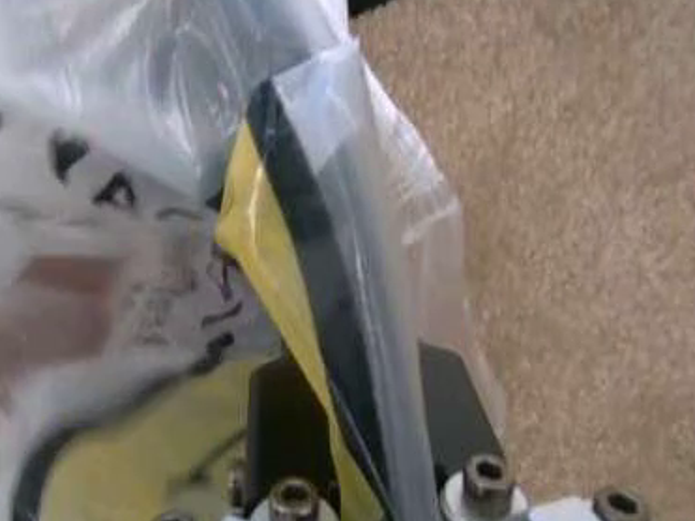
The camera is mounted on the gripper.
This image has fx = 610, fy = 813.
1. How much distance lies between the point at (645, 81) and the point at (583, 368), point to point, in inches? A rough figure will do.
~6 in
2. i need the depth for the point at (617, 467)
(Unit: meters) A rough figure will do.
0.36 m, roughly.
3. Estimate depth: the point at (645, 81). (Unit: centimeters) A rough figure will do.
Its depth is about 44 cm.
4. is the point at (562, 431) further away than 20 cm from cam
Yes.
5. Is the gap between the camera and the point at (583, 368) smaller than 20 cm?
No.
